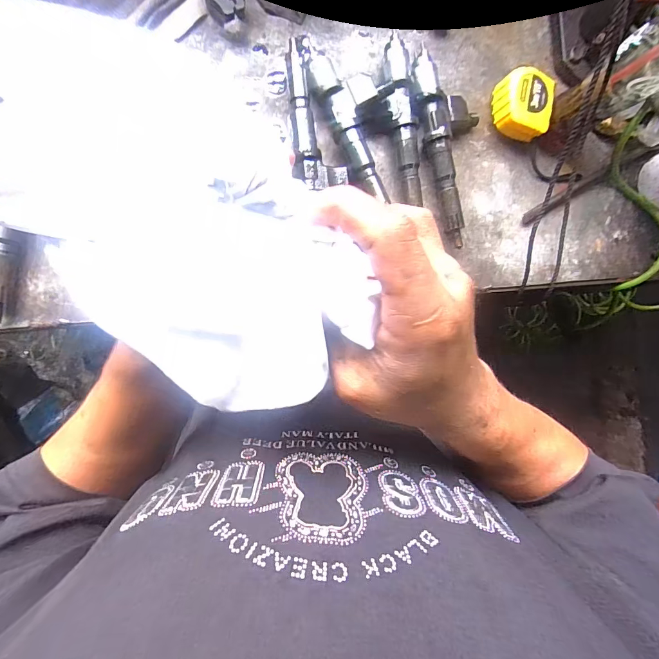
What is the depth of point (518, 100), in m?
0.387
